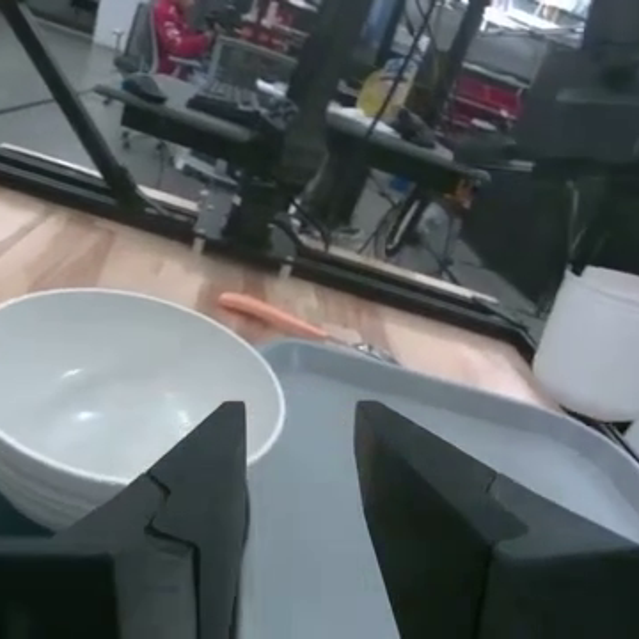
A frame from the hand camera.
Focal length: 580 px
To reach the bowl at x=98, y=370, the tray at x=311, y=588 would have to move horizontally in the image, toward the left.
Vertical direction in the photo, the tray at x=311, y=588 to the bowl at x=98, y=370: up.
